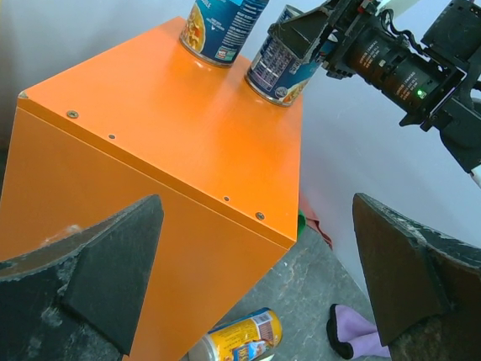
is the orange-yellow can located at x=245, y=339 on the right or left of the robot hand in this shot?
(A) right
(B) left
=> B
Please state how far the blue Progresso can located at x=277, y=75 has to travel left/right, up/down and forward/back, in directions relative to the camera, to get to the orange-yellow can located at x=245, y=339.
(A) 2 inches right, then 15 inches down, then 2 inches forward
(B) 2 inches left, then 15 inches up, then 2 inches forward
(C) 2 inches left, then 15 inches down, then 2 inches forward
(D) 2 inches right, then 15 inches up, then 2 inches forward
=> C
